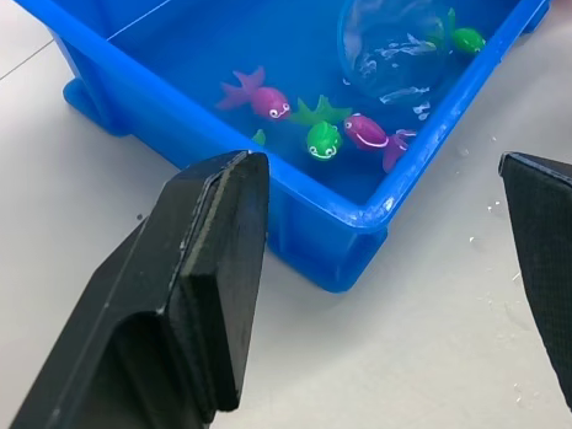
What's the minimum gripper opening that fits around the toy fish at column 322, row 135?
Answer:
about 16 millimeters
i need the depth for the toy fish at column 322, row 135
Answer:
about 243 millimeters
